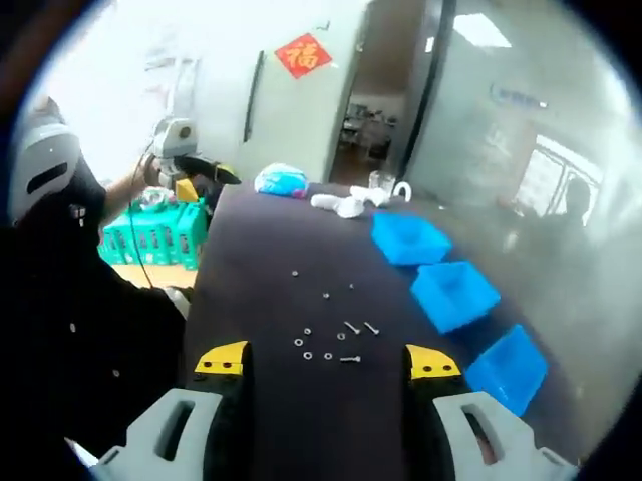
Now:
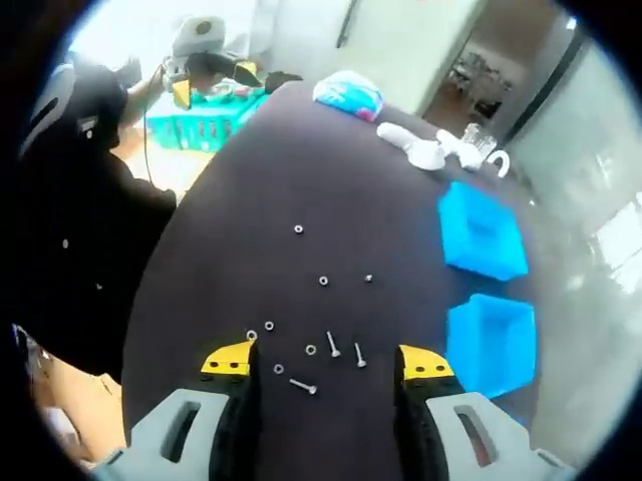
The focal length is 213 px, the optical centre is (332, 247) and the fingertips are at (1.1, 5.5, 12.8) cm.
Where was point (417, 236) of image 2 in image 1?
[366, 256]
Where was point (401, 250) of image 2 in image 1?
[360, 266]
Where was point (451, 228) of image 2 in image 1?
[386, 243]
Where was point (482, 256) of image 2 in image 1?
[413, 249]
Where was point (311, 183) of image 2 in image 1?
[286, 247]
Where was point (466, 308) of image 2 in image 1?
[420, 278]
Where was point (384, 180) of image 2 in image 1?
[330, 233]
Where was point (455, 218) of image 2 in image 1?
[386, 237]
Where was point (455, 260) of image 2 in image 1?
[398, 259]
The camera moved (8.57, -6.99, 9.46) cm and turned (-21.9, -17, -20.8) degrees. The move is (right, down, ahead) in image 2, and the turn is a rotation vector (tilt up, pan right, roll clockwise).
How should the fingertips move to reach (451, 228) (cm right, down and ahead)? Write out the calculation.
Match in image 1: (386, 243)
Lens distortion: too large to triangulate
Depth ≈ 26.5 cm
Right of the camera ≈ 16.8 cm
Down from the camera ≈ -2.6 cm
From the fingertips = (right, down, depth) - fingertips = (16.8, -2.6, 26.5) - (1.1, 5.5, 12.8) = (15.7, -8.1, 13.7) cm
Between the fingers? no
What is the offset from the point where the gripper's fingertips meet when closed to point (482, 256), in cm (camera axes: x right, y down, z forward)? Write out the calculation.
Match in image 1: (413, 249)
Lens distortion: large, but it has little effect on this depth
Corrected for the turn = (413, 249) rotated by (21.9, 17, 20.8) degrees = (512, 208)
Parallax in y = 208 - 256 = -48 px
Pixels from centre = 208 - 247 = -39 px
Depth = (focal length · move down - pixels from centre · move ahead) / parallax = (213 · (-6.99) - (-39) · 9.46) / (-48) = (-1488.87 - (-368.94)) / (-48) = -1119.93 / (-48) = 23.3 cm
Right of the camera ≈ 20.0 cm
Down from the camera ≈ 1.2 cm
From the fingertips = (right, down, depth) - fingertips = (20.0, 1.2, 23.3) - (1.1, 5.5, 12.8) = (18.9, -4.3, 10.5) cm
Between the fingers? no
